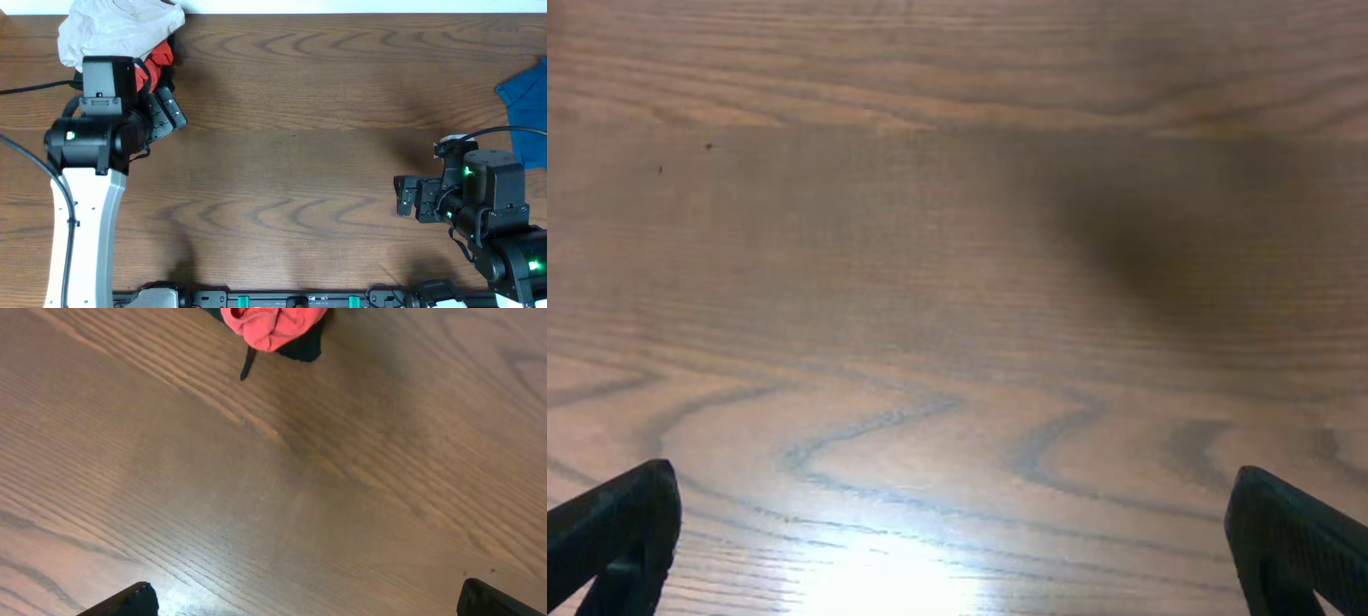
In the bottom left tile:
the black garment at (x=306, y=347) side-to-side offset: right by 0.2 inches
